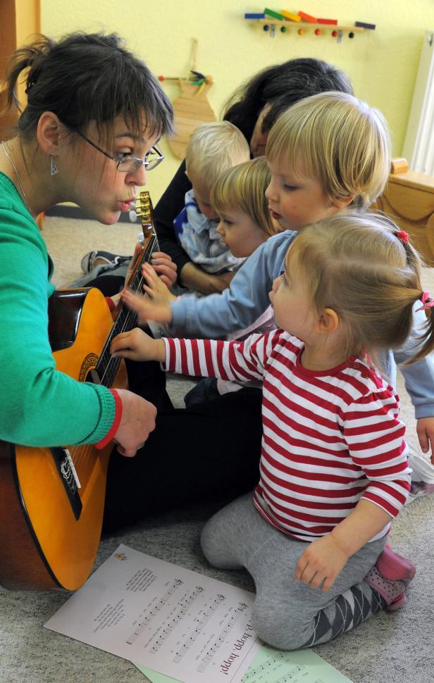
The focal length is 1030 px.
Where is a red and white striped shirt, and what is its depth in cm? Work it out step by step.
Pixel: (312, 431)
Opposite edges: (211, 340), (394, 515)
Span in the image = sqrt((394 - 211)**2 + (515 - 340)**2) = 253 px
Physical span ~ 38.7 cm
Depth = focal length * physical span / span in the image = 1030 * 38.7 / 253 = 157.6 cm
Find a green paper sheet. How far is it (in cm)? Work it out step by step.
Pixel: (276, 668)
Opposite edges: (141, 670), (346, 677)
Span in the image = sqrt((346 - 141)**2 + (677 - 670)**2) = 205 px
Physical span ~ 30.2 cm
Depth = focal length * physical span / span in the image = 1030 * 30.2 / 205 = 151.7 cm
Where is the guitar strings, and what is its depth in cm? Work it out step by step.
Pixel: (115, 361)
Opposite edges: (75, 467), (156, 234)
Span in the image = sqrt((156 - 75)**2 + (467 - 234)**2) = 247 px
Physical span ~ 41.6 cm
Depth = focal length * physical span / span in the image = 1030 * 41.6 / 247 = 173.5 cm
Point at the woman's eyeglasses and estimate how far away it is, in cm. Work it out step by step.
Pixel: (130, 160)
Opposite edges: (75, 132), (157, 165)
Span in the image = sqrt((157 - 75)**2 + (165 - 132)**2) = 88 px
Physical span ~ 13.8 cm
Depth = focal length * physical span / span in the image = 1030 * 13.8 / 88 = 161.5 cm
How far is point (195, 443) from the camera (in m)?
1.725
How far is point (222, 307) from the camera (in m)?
1.845
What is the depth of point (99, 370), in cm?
168.0
